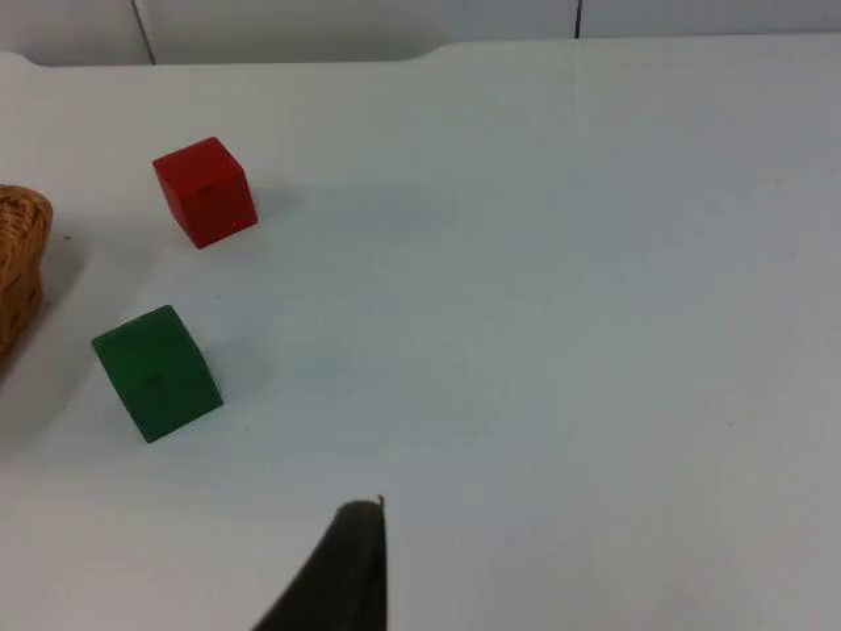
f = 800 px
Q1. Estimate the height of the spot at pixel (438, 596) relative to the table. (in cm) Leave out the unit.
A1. 0

